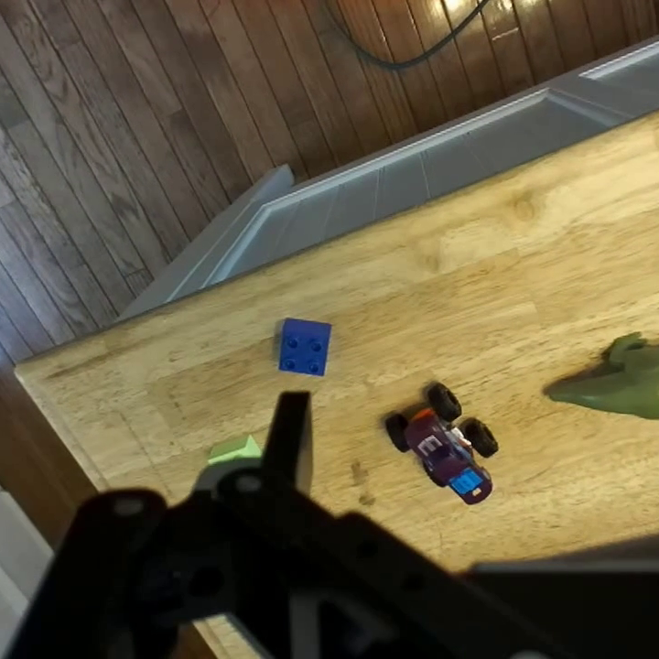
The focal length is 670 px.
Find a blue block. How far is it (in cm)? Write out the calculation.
Pixel: (304, 332)
Edge pixels: (300, 372), (307, 320)
Apparent size = √((307 - 300)² + (372 - 320)²) = 52 px
Physical size ≈ 3.6 cm
Depth = focal length × physical size / apparent size = 670 × 3.6 / 52 = 46.4 cm
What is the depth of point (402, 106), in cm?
125.9
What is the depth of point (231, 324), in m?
0.462
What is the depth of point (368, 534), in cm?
9.4
